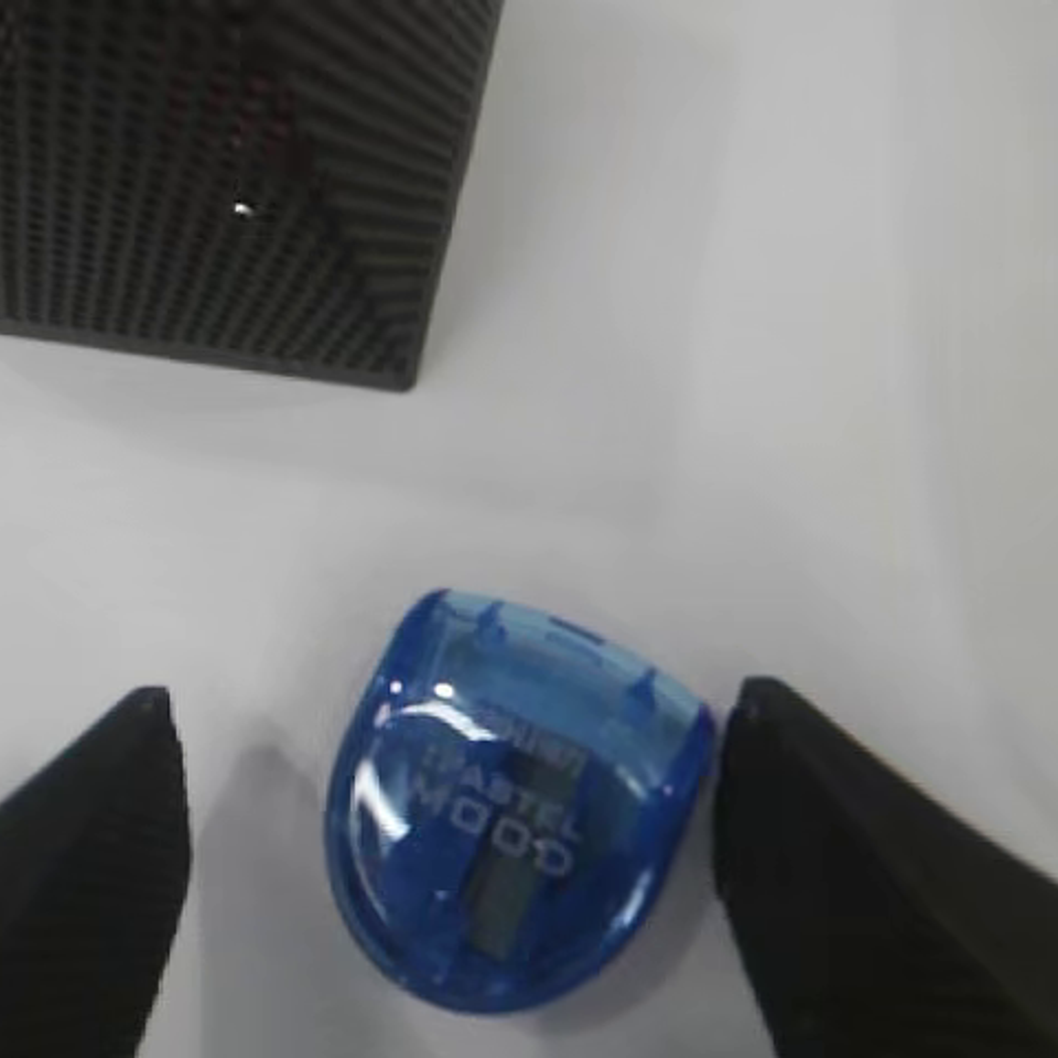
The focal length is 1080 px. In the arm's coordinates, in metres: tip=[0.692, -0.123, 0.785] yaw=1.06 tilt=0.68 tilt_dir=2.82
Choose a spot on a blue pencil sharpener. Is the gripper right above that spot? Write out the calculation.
Blue pencil sharpener: pixel (519, 827)
Spot straight below the gripper: (445, 714)
Error right in the picture ≈ 0.008 m
Error up in the picture ≈ -0.012 m
Picture right, in the arm's axes = (cos(yaw), sin(yaw)) = (cos(1.06), sin(1.06)) = (0.489, 0.872)
Picture up, in the arm's axes = (-sin(yaw), cos(yaw)) = (-0.872, 0.489)
Move = error right · picture right + error up · picture up = 0.008 · (0.489, 0.872) + (-0.012) · (-0.872, 0.489) = (0.014, 0.001) m
Target = tip + move = (0.692, -0.123) + (0.014, 0.001) = (0.706, -0.122) m
Distance to move = √(0.014² + 0.001²) = 0.014 m
Lined up (within 0.02 m)? 0.014 < 0.02, so yes
